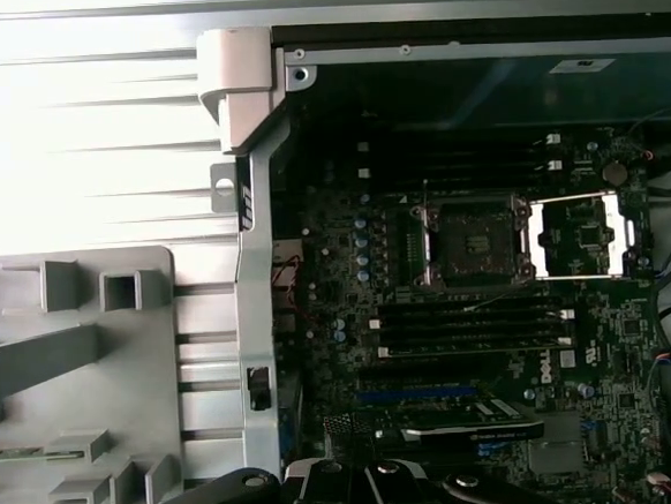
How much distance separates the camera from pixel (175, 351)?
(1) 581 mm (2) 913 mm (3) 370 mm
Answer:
(3)
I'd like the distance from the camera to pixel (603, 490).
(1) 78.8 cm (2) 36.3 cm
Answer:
(2)
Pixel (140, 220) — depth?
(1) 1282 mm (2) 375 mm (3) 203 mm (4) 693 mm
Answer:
(2)
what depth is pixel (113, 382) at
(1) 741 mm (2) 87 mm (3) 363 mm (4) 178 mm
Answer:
(3)
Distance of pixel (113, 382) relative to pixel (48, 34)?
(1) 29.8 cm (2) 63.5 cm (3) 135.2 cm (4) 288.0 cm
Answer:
(1)
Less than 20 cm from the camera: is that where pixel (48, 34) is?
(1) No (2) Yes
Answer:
(1)
